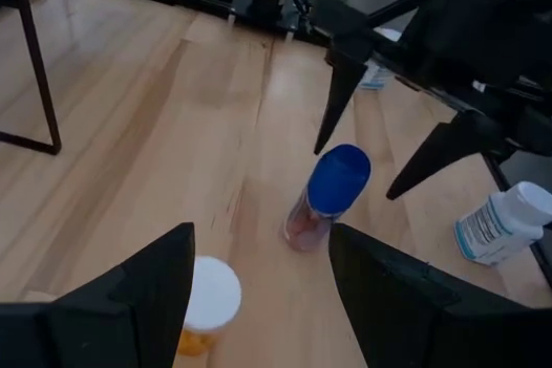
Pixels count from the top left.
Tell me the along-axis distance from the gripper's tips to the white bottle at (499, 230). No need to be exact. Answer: Approx. 19 cm.
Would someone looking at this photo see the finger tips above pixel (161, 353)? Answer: Yes.
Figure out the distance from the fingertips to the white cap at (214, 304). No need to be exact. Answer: The white cap at (214, 304) is 10 cm away.
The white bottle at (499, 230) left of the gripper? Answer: no
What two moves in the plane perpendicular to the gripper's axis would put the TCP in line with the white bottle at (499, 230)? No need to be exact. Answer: It's 24 cm right and 10 cm down in the gripper's frame.
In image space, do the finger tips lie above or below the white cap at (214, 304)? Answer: The finger tips appear above the white cap at (214, 304) in the image.
